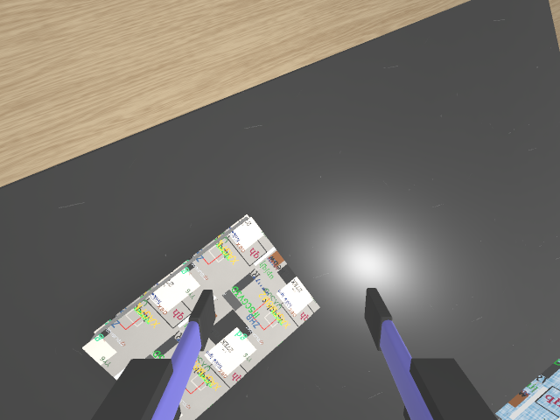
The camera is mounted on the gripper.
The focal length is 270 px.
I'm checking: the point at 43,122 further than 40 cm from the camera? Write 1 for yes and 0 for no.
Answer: 1
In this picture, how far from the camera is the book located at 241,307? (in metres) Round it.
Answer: That's 0.26 m.
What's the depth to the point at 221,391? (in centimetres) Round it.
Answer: It's roughly 26 cm from the lens.
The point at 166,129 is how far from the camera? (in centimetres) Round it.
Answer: Its depth is about 26 cm.
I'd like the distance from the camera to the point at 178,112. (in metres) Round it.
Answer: About 1.12 m.
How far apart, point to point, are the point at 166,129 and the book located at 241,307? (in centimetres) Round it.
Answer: Approximately 18 cm.
